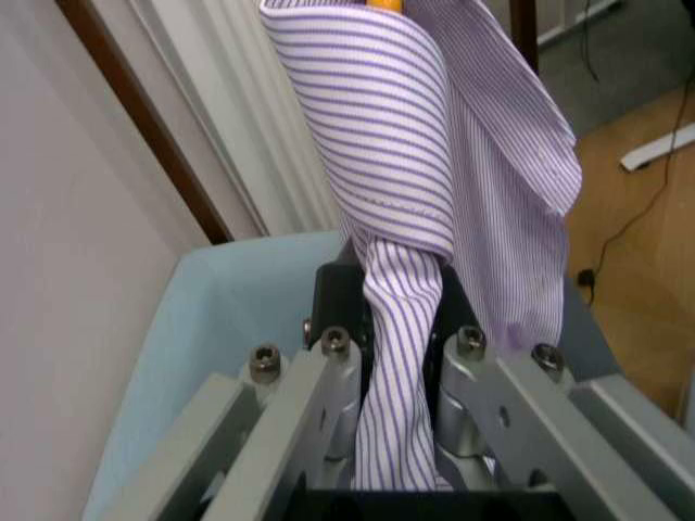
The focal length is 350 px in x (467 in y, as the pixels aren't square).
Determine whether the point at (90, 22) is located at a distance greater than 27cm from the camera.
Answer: yes
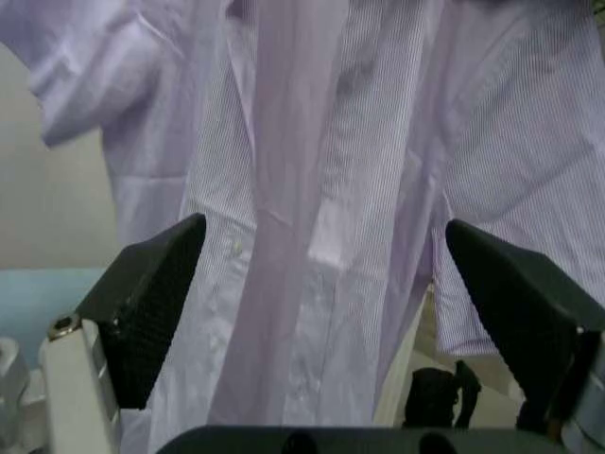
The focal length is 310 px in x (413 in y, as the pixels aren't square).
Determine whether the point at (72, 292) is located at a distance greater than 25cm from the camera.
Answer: yes
